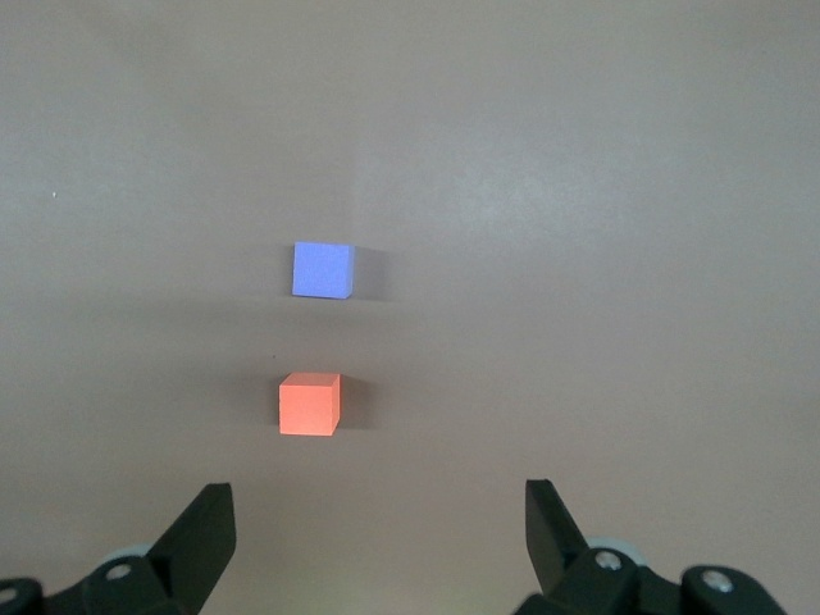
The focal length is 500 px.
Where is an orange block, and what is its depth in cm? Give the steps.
Location: (309, 396)
Edges: (310, 373), (310, 434)
Apparent size = 434 − 373 = 61 px
Physical size ≈ 7.4 cm
Distance = focal length × physical size ÷ apparent size = 500 × 7.4 ÷ 61 = 60.7 cm
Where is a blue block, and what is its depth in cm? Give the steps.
Location: (323, 265)
Edges: (293, 268), (352, 272)
Apparent size = √((352 − 293)² + (272 − 268)²) = 59 px
Physical size ≈ 6.6 cm
Distance = focal length × physical size ÷ apparent size = 500 × 6.6 ÷ 59 = 55.9 cm
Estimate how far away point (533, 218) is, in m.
0.603
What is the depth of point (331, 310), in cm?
62.4
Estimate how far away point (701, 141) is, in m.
0.586
